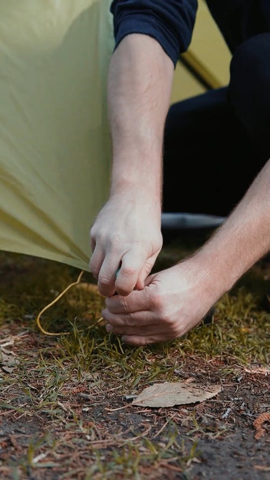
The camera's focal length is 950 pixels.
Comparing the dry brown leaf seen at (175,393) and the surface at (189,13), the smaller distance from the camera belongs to the dry brown leaf seen at (175,393).
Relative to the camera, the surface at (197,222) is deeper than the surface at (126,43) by 1.7 ft.
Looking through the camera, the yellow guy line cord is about 4.3 ft away.
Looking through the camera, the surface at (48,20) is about 4.5 ft away.
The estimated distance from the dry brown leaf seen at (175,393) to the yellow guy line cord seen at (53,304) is 0.9 ft.
